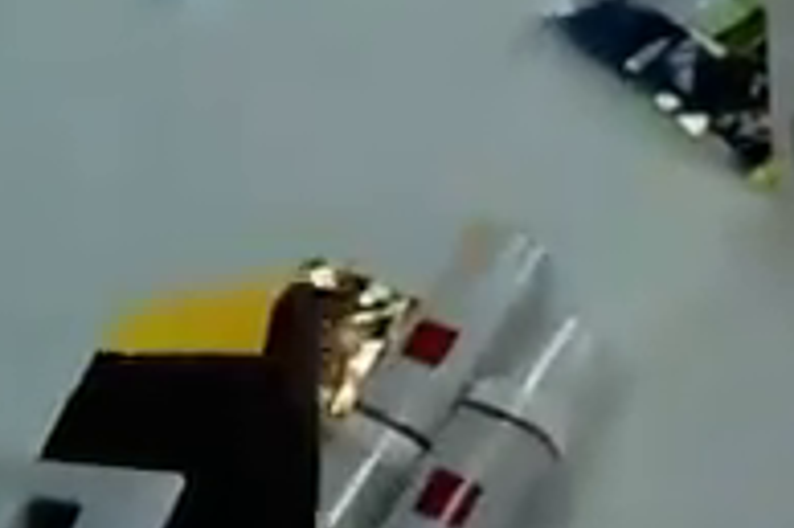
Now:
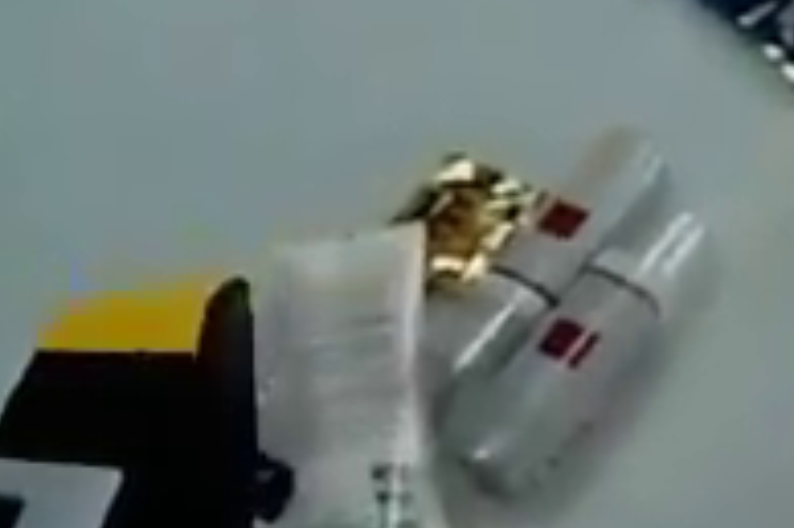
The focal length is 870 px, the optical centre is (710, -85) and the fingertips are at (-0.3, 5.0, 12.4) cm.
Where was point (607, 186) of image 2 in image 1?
[479, 293]
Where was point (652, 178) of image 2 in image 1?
[529, 278]
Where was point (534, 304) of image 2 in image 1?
[404, 451]
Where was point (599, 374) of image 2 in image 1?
out of view
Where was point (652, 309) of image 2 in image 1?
[543, 441]
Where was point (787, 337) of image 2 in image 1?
[712, 453]
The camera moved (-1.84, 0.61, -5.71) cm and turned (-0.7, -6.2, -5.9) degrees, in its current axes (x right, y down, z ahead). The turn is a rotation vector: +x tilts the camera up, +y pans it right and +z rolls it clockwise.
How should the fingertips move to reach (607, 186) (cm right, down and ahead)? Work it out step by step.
Match in image 1: (479, 293)
Lens distortion: too large to triangulate
Estimated depth ≈ 30.8 cm
Right of the camera ≈ -3.8 cm
Down from the camera ≈ 10.0 cm
From the fingertips = (right, down, depth) − fingertips = (-3.8, 10.0, 30.8) − (-0.3, 5.0, 12.4) = (-3.5, 5.0, 18.4) cm
Between the fingers? no
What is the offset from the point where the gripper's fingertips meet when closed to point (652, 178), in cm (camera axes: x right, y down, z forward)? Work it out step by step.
Match in image 1: (529, 278)
Lens distortion: too large to triangulate
Estimated depth ≈ 31.7 cm
Right of the camera ≈ -2.2 cm
Down from the camera ≈ 9.9 cm
From the fingertips = (right, down, depth) − fingertips = (-2.2, 9.9, 31.7) − (-0.3, 5.0, 12.4) = (-1.9, 4.9, 19.3) cm
Between the fingers? no
